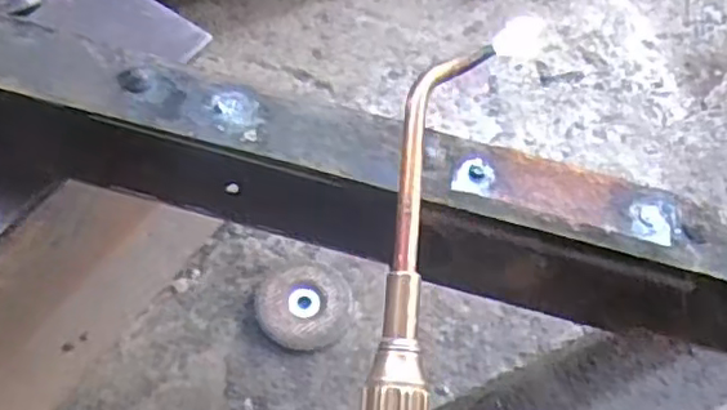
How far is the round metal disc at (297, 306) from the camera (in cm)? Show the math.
Edges: (253, 306), (353, 306)
True size ≈ 9.6 cm
Apparent size = 353 - 253 = 100 px
Focal length ≈ 740 px
Depth = focal length · true size / apparent size = 740 · 9.6 / 100 = 71.0 cm
